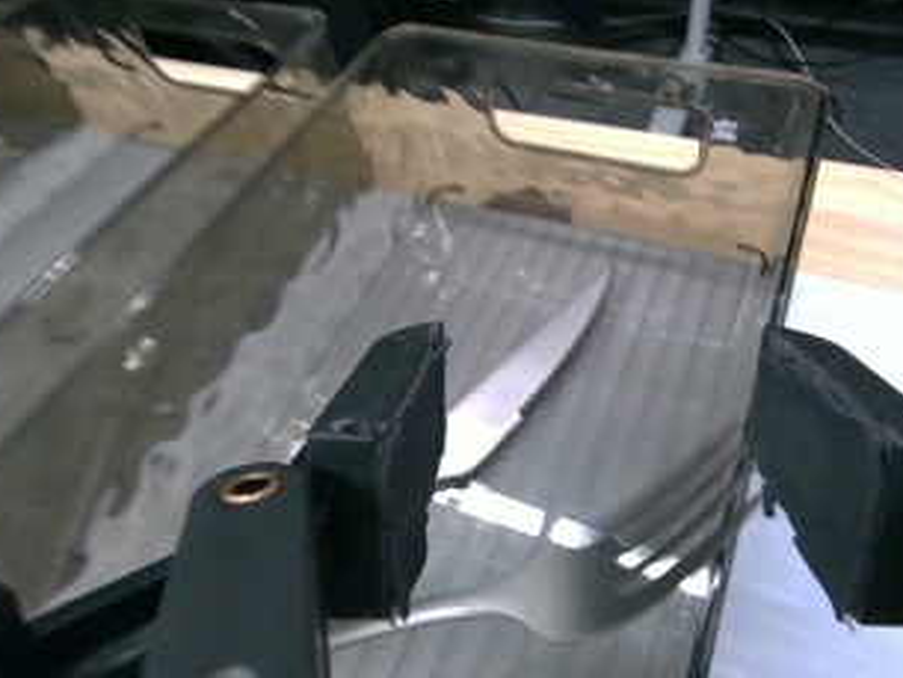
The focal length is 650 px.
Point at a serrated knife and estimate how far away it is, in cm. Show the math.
Pixel: (531, 380)
Edge pixels: (506, 355), (540, 389)
Apparent span = √((540 - 506)² + (389 - 355)²) = 48 px
Real span ≈ 1.7 cm
Depth = focal length · real span / apparent span = 650 · 1.7 / 48 = 23.0 cm
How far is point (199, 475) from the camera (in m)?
0.199
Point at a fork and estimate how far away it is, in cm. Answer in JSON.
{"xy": [605, 581], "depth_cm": 18.4}
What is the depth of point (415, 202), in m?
0.285
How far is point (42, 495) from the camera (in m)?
0.151
